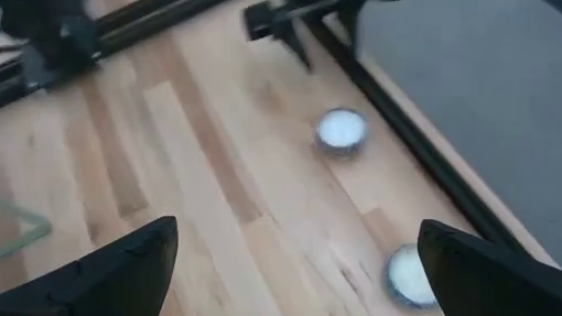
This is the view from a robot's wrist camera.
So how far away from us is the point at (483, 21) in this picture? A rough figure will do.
1.68 m
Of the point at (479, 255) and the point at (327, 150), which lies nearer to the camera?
the point at (479, 255)
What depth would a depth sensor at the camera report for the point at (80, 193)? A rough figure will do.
0.47 m
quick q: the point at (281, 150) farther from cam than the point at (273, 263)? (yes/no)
yes
